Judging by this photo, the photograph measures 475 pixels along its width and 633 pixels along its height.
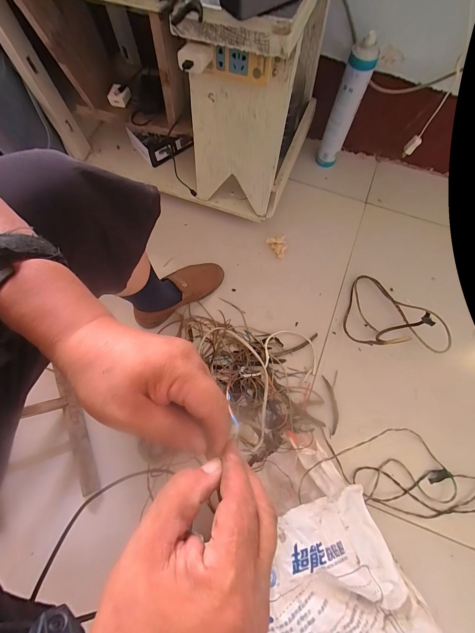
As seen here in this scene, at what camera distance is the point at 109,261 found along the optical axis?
14.57 inches

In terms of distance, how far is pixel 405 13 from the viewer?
0.638 m

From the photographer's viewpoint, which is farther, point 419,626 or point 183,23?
point 419,626

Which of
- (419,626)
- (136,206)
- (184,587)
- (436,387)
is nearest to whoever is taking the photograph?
(184,587)

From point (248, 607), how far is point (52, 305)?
211 mm

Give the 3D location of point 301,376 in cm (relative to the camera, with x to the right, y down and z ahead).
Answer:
(16.0, 15.0, 66.7)

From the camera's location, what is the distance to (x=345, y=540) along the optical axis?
0.483 meters

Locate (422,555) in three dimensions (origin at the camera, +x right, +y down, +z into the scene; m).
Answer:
(0.386, 0.499, 0.559)

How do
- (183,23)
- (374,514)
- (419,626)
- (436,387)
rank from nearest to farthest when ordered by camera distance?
1. (183,23)
2. (419,626)
3. (374,514)
4. (436,387)

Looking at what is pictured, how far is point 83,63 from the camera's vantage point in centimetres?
55.6

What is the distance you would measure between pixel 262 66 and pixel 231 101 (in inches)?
3.77

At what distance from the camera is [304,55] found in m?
0.607

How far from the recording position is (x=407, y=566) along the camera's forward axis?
1.816 feet

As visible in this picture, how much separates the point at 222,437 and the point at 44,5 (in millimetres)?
745

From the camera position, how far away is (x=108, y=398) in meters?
0.170

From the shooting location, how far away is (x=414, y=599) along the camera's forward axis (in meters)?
0.469

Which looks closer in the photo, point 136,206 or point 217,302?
point 136,206

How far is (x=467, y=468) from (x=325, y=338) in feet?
1.351

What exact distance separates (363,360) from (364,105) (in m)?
0.669

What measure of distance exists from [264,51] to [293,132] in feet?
1.100

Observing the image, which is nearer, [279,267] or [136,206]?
[136,206]

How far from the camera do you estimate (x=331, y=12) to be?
0.606 meters

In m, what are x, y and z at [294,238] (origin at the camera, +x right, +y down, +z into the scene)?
(0.165, -0.224, 0.769)
